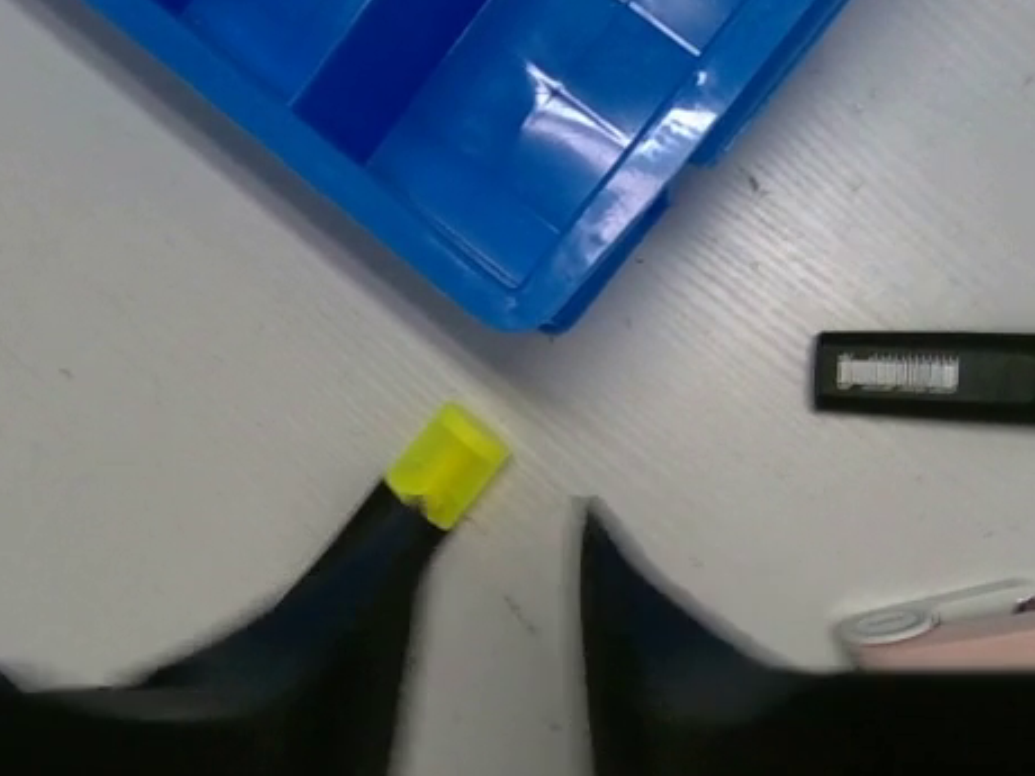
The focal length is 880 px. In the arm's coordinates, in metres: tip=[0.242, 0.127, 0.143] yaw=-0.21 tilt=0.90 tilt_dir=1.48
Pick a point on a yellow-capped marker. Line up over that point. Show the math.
Yellow-capped marker: pixel (457, 455)
Going straight down, the gripper lands at: (578, 471)
Offset right in the image ≈ -0.035 m
Offset up in the image ≈ 0.005 m
Image right, in the arm's axes = (cos(yaw), sin(yaw)) = (cos(-0.21), sin(-0.21)) = (0.978, -0.208)
Image up, in the arm's axes = (-sin(yaw), cos(yaw)) = (0.208, 0.978)
Move = offset right × image right + offset up × image up = -0.035 × (0.978, -0.208) + 0.005 × (0.208, 0.978) = (-0.033, 0.012) m
Target = tip + move = (0.242, 0.127) + (-0.033, 0.012) = (0.209, 0.139) m
Distance to move = √((-0.033)² + 0.012²) = 0.035 m
Lined up before moving (within 0.02 m)? 0.035 ≥ 0.02, so no
